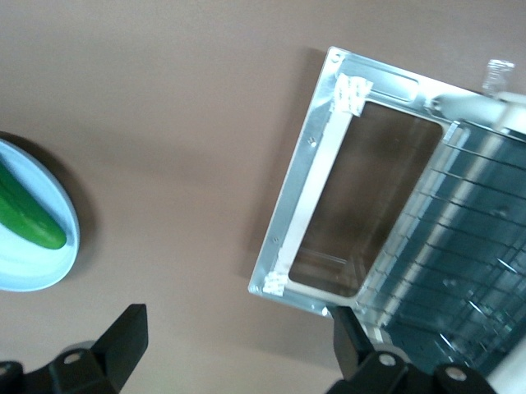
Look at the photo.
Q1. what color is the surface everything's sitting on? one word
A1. Beige

Q2. Relative to my gripper, is the plate seen at (34, 262) on the left or the right?
A2. left

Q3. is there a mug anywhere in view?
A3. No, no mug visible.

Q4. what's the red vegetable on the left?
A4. The vegetable on the left is green, not red, and looks like a cucumber or zucchini.

